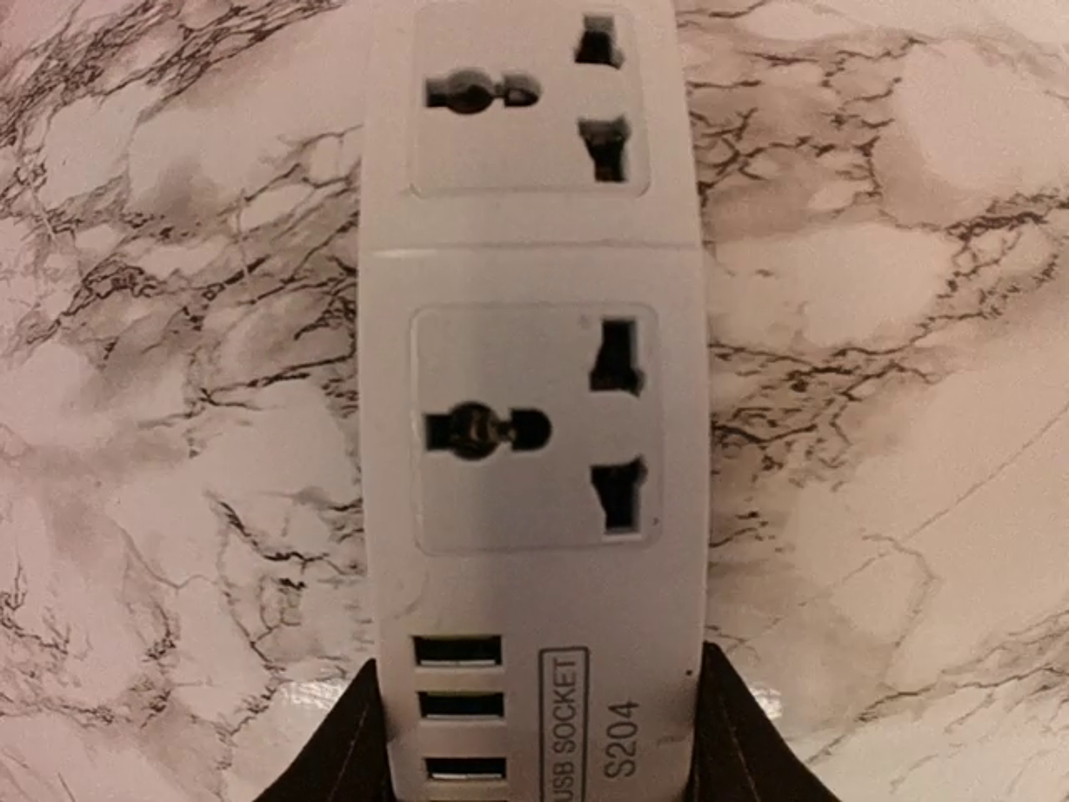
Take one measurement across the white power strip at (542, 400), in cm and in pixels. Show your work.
Actual size ≈ 4.8 cm
Edge pixels: (361, 400), (707, 400)
Apparent size = 707 − 361 = 346 px
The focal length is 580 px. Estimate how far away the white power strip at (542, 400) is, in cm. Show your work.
Depth = focal length × actual size ÷ apparent size = 580 × 4.8 ÷ 346 = 8.0 cm
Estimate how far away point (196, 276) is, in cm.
12.9
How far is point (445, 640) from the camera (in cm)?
7.7
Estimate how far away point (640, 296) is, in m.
0.078
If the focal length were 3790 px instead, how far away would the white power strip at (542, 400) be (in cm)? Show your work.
Depth = focal length × actual size ÷ apparent size = 3790 × 4.8 ÷ 346 = 52.6 cm
